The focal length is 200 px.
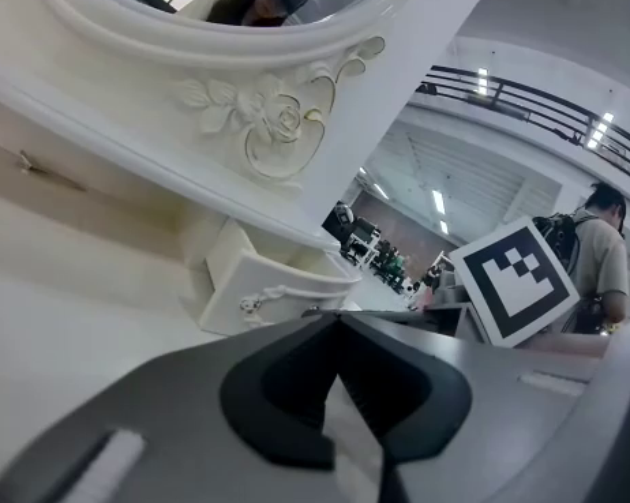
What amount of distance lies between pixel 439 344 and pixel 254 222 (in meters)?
0.15

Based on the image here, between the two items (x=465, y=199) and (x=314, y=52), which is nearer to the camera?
(x=314, y=52)

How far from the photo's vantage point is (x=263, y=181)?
0.973ft

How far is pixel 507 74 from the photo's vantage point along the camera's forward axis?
1907mm

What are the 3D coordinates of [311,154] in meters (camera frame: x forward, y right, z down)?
(0.311, -0.008, -0.157)

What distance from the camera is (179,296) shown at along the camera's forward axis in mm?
170

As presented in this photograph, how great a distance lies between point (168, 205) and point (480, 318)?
31.3cm

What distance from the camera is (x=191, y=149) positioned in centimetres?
21.4

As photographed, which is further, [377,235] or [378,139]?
[377,235]

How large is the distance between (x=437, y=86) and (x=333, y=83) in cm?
341.1

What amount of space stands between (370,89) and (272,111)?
238 millimetres

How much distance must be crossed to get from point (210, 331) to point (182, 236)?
0.381 feet

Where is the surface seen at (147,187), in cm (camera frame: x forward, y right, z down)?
(19.7, -19.3, -6.6)

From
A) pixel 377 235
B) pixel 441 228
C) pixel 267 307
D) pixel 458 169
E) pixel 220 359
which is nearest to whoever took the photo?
pixel 220 359

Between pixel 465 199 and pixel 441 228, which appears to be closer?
pixel 465 199

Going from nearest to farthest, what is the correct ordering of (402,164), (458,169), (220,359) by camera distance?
(220,359) < (458,169) < (402,164)

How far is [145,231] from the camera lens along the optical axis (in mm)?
193

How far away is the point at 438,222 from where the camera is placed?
152.75 inches

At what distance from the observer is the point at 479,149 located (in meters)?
1.69

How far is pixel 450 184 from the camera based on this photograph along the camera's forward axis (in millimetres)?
2978

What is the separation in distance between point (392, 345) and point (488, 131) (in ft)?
8.91

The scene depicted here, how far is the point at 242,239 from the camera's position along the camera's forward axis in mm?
170

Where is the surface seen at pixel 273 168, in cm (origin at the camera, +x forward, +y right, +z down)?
(29.2, -6.5, -12.4)
